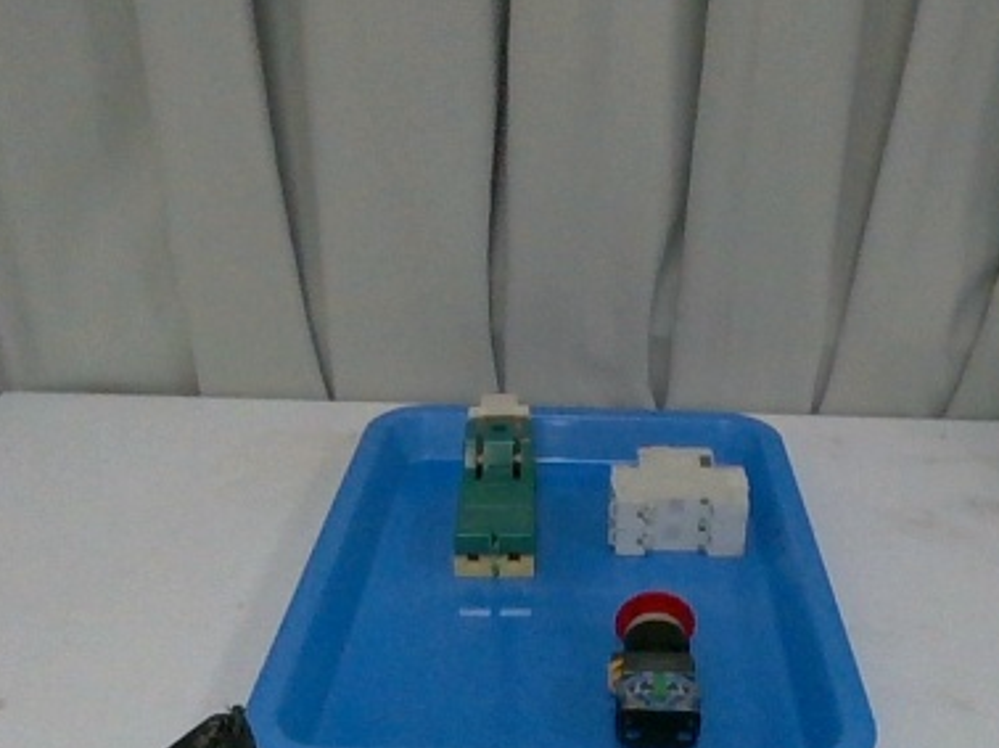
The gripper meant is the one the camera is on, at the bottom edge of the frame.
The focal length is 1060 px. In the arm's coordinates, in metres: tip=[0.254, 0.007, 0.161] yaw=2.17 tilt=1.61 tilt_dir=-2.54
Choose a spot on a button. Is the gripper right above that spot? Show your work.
Button: pixel (656, 672)
Where the gripper would land: below the image
Offset right in the image ≈ 0.034 m
Offset up in the image ≈ 0.296 m
Image right, in the arm's axes = (cos(yaw), sin(yaw)) = (cos(2.17), sin(2.17)) = (-0.564, 0.826)
Image up, in the arm's axes = (-sin(yaw), cos(yaw)) = (-0.826, -0.564)
Move = offset right * image right + offset up * image up = 0.034 * (-0.564, 0.826) + 0.296 * (-0.826, -0.564) = (-0.264, -0.139) m
Target = tip + move = (0.254, 0.007) + (-0.264, -0.139) = (-0.010, -0.132) m
Distance to move = sqrt((-0.264)^2 + (-0.139)^2) = 0.298 m
Lined up (within 0.02 m)? 0.298 >= 0.02, so no
